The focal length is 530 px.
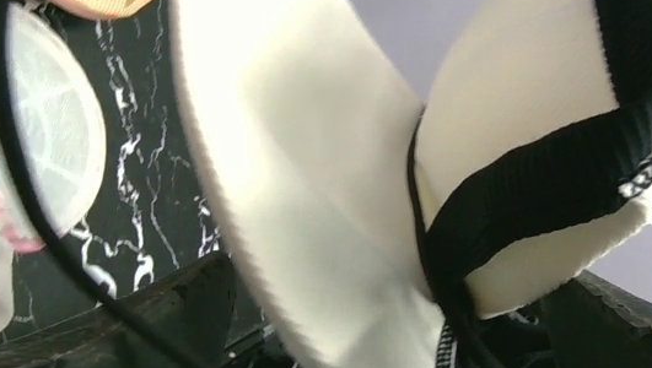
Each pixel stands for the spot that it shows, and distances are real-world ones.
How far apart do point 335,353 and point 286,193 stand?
0.04 metres

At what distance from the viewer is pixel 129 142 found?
0.45 metres

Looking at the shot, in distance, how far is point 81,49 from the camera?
0.42 meters

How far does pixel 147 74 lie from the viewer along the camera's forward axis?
47.4cm

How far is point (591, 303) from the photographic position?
0.10 meters

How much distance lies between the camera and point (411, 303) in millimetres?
141

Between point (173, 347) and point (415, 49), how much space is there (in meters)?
0.67

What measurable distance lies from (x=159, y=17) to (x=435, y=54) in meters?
0.37

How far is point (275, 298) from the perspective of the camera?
0.10 meters

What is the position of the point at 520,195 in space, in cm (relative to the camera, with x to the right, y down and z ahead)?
(3.9, 0.2, 10.2)

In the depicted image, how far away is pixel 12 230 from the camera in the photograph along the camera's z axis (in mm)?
304

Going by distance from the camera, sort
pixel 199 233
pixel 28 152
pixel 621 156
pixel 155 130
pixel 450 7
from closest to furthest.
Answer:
1. pixel 621 156
2. pixel 28 152
3. pixel 155 130
4. pixel 199 233
5. pixel 450 7

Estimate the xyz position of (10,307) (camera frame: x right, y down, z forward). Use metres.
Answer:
(-0.155, 0.062, 0.281)

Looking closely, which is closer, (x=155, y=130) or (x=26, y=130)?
(x=26, y=130)

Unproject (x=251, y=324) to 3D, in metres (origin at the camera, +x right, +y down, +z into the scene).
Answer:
(-0.078, 0.151, 0.579)

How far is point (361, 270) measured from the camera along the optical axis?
4.99 inches

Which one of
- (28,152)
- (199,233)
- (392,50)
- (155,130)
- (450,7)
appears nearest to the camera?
(28,152)

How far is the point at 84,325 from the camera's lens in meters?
0.10

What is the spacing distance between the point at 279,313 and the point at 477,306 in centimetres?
6.6

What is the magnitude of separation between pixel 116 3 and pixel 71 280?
0.639 ft

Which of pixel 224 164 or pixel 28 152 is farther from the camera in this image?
pixel 28 152

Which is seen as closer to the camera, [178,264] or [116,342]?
[116,342]

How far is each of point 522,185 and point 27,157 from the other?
0.35 m
